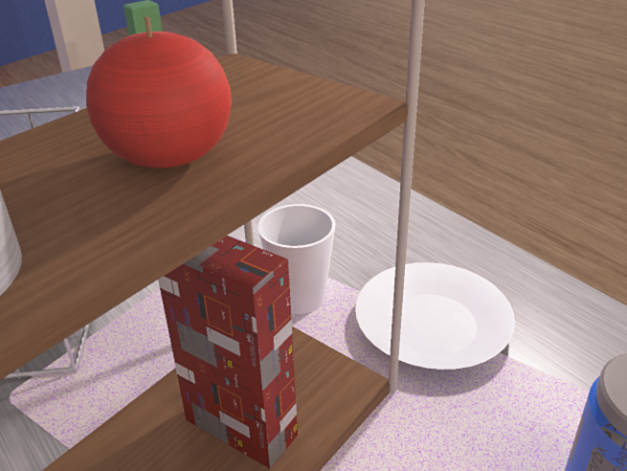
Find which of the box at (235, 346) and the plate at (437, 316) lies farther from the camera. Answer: The plate
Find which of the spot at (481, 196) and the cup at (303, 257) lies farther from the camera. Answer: The spot at (481, 196)
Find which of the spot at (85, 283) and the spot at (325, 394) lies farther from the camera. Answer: The spot at (325, 394)
